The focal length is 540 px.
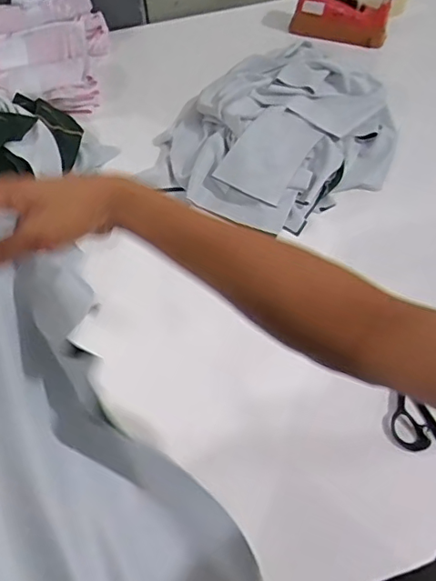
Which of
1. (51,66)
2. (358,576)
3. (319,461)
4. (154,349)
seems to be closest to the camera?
(358,576)

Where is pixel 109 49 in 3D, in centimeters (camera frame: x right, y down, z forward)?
(-24.2, -53.9, 116.9)

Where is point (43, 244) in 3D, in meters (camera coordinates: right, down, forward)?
(-0.141, -0.037, 0.428)

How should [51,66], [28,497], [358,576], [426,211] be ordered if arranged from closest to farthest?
[28,497]
[358,576]
[51,66]
[426,211]

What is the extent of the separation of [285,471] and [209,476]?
94 millimetres

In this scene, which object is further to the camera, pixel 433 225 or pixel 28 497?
pixel 433 225

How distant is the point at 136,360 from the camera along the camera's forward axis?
30.47 inches

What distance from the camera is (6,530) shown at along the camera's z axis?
36.9 cm

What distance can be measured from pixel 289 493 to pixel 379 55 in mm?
969

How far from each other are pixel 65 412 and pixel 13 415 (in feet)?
0.132

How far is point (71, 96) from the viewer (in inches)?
40.81

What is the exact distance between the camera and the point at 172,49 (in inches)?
46.30

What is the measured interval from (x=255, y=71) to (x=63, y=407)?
32.93 inches

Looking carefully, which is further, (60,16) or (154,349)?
(60,16)

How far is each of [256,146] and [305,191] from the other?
0.111 m

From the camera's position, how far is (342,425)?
0.728 metres

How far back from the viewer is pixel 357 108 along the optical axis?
99.3 cm

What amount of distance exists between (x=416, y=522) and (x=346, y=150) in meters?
0.609

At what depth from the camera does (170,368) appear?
30.43 inches

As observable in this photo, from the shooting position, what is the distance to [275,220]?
0.905 meters

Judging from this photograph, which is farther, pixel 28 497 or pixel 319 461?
pixel 319 461

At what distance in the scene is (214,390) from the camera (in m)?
0.752

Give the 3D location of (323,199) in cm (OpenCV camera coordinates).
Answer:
(17.7, -15.4, 91.8)
